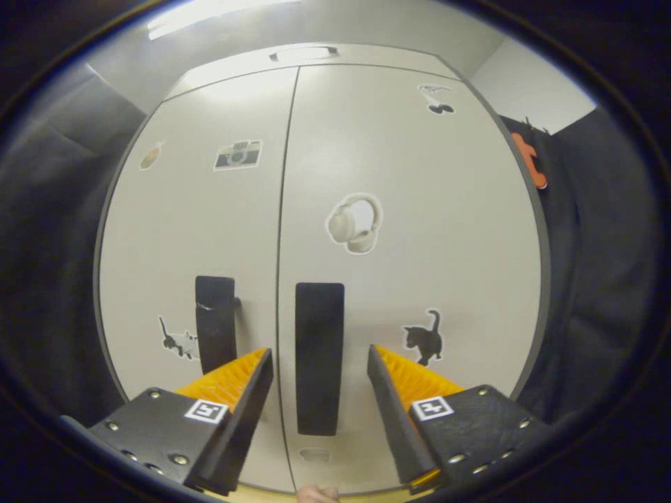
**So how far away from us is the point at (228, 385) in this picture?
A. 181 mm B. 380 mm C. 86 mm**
C. 86 mm

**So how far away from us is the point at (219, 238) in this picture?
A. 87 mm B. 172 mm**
B. 172 mm

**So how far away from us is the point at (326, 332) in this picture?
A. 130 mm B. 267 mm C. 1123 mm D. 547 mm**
A. 130 mm

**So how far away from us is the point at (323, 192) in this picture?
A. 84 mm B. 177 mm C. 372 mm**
B. 177 mm

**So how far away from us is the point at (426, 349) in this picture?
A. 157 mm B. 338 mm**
A. 157 mm

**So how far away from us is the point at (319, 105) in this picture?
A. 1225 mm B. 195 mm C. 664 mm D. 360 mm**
B. 195 mm

